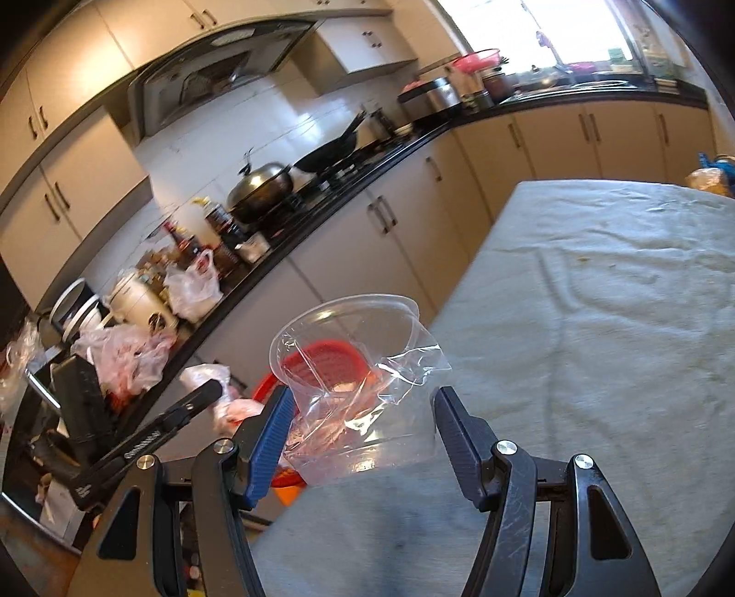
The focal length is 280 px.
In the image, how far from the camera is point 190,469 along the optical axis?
0.209 ft

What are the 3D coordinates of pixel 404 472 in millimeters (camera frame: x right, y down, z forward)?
(34, 123, 197)

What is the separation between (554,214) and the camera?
319mm

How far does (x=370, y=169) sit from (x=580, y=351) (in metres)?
0.988

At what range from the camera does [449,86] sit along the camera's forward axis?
1078 millimetres

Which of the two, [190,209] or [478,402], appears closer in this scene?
[478,402]

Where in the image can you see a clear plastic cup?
(354, 368)

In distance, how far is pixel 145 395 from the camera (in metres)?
0.571

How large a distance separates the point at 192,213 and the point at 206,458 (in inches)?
50.93

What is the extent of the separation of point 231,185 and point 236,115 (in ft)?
1.303

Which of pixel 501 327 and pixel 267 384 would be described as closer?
pixel 501 327

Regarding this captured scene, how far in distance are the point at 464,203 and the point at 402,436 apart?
1.461m

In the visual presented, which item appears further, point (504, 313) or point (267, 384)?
point (267, 384)

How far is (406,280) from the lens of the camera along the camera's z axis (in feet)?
3.695

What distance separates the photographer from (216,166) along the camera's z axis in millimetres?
1044

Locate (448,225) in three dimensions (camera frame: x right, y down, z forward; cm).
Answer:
(41.3, -43.9, 126.0)

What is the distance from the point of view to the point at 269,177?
35.85 inches

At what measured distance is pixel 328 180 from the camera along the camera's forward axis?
3.304 ft
